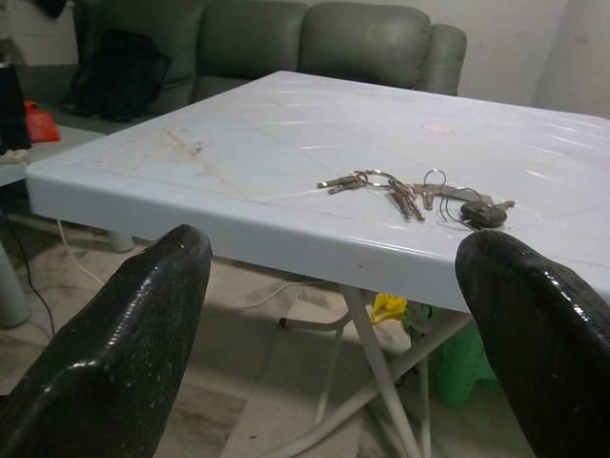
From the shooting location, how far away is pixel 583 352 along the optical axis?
0.196ft

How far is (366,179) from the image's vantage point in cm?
38.4

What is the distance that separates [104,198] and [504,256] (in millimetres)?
335

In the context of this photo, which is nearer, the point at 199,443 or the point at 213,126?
the point at 213,126

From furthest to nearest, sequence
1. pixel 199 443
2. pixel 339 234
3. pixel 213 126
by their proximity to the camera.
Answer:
pixel 199 443 → pixel 213 126 → pixel 339 234

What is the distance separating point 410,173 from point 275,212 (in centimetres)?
17.4

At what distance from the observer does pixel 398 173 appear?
0.413 meters

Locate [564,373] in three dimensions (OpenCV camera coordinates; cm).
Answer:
(4.2, 2.5, 6.3)

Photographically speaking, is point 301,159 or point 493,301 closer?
point 493,301

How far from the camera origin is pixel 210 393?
0.968 metres

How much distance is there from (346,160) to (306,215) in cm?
14.3

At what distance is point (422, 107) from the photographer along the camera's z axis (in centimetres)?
76.4

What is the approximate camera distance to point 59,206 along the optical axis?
1.140 feet

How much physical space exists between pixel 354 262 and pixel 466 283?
0.197 metres

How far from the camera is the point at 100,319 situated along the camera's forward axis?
0.061 m

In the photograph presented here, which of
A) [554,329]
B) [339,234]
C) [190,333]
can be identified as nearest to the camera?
[554,329]

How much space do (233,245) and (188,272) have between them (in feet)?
0.774

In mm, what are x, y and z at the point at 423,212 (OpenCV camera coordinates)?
(102, -9, 334)

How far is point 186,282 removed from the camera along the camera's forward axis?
8.2 centimetres

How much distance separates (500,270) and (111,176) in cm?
34.6

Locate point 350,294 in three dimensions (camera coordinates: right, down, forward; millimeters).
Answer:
(64, 101, 552)

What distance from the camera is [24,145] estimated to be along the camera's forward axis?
3.688 ft

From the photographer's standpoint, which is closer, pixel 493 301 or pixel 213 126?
pixel 493 301
